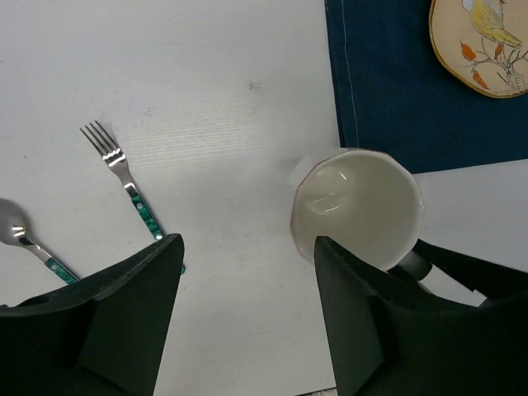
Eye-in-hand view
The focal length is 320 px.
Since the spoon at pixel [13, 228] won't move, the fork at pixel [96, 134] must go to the left in the image to meet it.
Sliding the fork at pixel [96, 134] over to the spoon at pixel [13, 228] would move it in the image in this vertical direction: down.
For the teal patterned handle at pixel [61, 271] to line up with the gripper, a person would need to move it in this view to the right.
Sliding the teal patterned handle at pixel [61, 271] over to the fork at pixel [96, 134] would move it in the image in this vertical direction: up.
